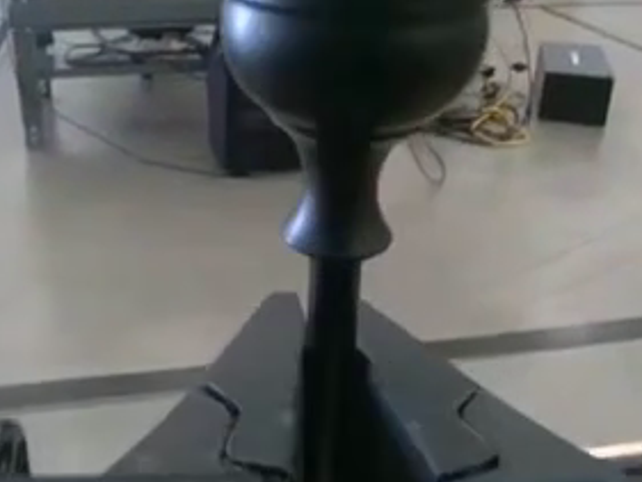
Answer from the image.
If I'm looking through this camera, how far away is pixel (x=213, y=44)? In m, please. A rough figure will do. 2.5 metres
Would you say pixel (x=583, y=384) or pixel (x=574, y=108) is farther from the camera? pixel (x=574, y=108)
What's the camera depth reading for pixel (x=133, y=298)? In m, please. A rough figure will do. 1.9 metres
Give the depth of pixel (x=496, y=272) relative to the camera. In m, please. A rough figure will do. 2.1 metres
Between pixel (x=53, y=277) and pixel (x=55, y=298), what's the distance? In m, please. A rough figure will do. 0.1 metres
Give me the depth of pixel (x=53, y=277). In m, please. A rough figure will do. 2.0 metres
